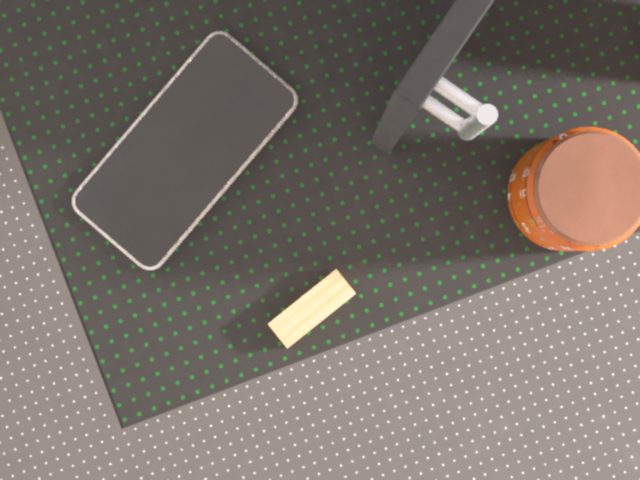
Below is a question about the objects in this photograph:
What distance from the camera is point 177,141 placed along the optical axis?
1.37m

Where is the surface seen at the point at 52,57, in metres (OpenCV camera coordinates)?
(-0.173, -0.118, 1.379)

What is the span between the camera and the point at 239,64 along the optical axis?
4.497 feet

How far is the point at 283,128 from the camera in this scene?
1.38 metres

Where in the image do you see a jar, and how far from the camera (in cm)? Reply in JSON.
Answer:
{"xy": [577, 191], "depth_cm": 122.6}

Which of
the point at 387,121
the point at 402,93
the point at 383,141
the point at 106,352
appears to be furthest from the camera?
the point at 106,352

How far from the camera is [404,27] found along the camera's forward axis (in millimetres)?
1379

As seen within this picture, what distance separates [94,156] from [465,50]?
0.25 m

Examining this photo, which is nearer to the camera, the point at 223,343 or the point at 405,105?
the point at 405,105

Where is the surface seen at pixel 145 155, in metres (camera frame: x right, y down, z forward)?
(-0.112, -0.054, 1.370)

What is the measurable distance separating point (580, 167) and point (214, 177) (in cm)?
26.2

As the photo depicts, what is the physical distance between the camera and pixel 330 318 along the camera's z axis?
1.38 m

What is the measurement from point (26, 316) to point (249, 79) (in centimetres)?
96.1

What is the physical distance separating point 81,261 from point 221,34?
173 mm

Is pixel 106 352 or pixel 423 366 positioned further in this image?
pixel 423 366

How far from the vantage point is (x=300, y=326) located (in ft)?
4.46

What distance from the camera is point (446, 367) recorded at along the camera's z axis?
2.27 meters

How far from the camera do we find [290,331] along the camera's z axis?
4.460ft
